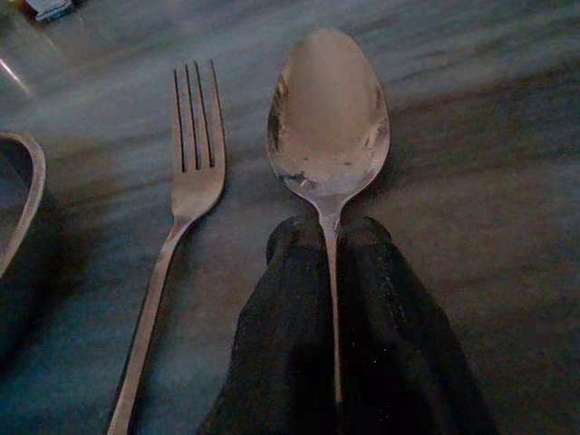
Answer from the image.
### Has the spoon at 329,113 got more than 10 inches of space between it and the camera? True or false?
false

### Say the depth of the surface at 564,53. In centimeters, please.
11.4 centimeters

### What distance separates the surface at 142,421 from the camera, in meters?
0.084 meters

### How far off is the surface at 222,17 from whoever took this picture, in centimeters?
22.4 centimeters

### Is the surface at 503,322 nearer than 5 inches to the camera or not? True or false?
true

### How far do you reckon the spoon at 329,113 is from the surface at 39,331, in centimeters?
11.4 centimeters

